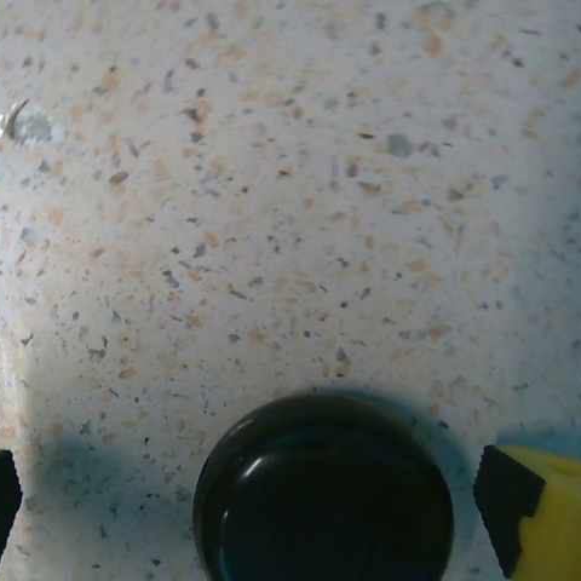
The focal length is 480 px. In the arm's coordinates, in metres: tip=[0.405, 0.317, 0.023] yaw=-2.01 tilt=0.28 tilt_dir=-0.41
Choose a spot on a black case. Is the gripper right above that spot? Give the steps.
Black case: at (322, 485)
Spot straight below the gripper: (246, 471)
Offset right in the picture ≈ 0.014 m
Offset up in the picture ≈ 0.001 m
Picture right, in the arm's axes = (cos(yaw), sin(yaw)) = (cos(-2.01), sin(-2.01)) = (-0.425, -0.905)
Picture up, in the arm's axes = (-sin(yaw), cos(yaw)) = (0.905, -0.425)
Move = offset right × picture right + offset up × picture up = 0.014 × (-0.425, -0.905) + 0.001 × (0.905, -0.425) = (-0.005, -0.013) m
New position = tip + move = (0.405, 0.317) + (-0.005, -0.013) = (0.400, 0.304) m
Distance to move = √((-0.005)² + (-0.013)²) = 0.014 m
Lined up (within 0.02 m)? 0.014 < 0.02, so yes
